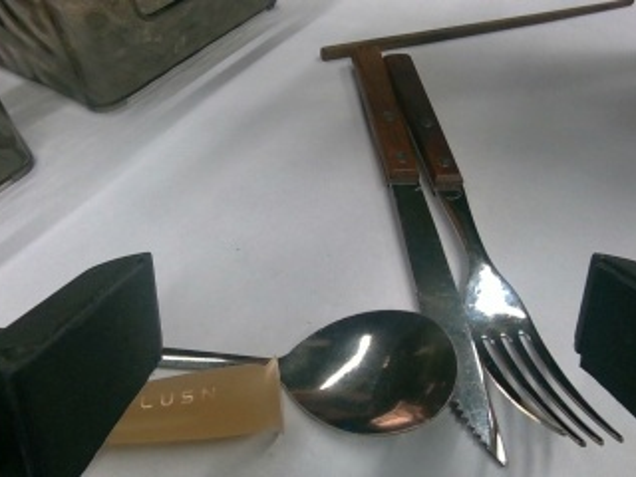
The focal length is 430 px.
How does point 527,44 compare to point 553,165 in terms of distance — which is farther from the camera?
point 527,44

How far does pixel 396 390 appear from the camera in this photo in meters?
0.116

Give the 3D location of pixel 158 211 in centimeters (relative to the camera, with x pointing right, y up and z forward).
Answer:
(-6.3, 1.1, 17.1)

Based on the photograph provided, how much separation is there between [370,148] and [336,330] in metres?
0.100

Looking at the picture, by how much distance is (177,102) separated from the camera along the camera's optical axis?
21.5 centimetres

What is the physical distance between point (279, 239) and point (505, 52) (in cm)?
20.1

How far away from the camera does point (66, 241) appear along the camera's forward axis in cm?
16.0

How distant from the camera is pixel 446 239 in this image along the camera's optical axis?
167mm

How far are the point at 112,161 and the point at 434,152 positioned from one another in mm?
138

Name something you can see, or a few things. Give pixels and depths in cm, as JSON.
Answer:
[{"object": "metal spoon", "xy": [368, 370], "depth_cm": 12.2}, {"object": "fork", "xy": [491, 299], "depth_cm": 14.8}, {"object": "serrated knife", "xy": [424, 239], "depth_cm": 16.1}]

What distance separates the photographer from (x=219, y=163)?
18.9cm

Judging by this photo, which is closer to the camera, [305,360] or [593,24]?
[305,360]

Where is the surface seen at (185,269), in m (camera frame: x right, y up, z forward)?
(-0.047, -0.011, 0.155)

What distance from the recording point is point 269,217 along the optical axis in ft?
0.562

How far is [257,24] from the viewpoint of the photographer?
10.53 inches

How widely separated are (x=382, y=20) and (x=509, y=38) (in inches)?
3.29

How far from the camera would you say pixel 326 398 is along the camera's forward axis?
12.2 centimetres

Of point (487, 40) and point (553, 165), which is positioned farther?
point (487, 40)
